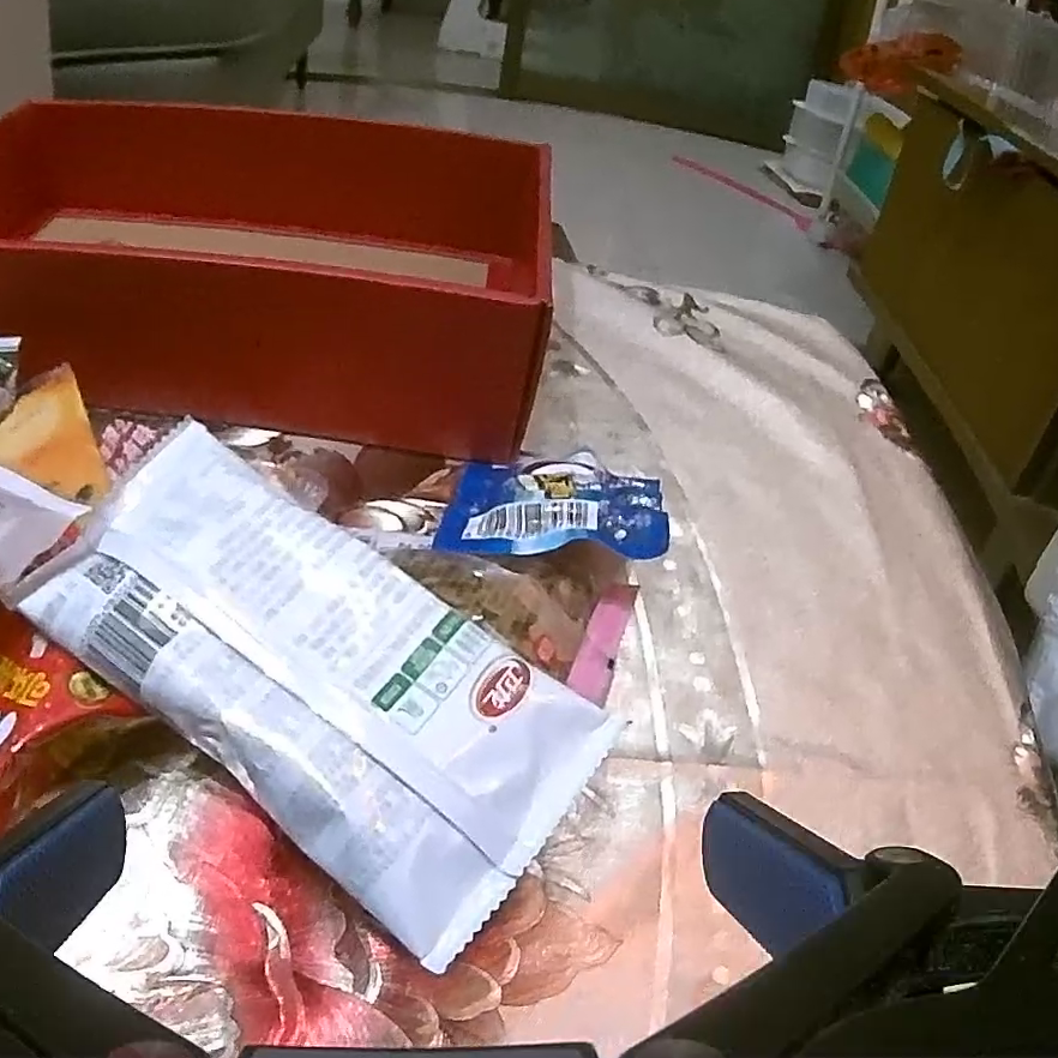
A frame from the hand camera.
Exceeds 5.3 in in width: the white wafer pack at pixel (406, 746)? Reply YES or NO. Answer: NO
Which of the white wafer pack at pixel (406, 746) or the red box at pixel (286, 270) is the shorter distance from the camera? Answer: the white wafer pack
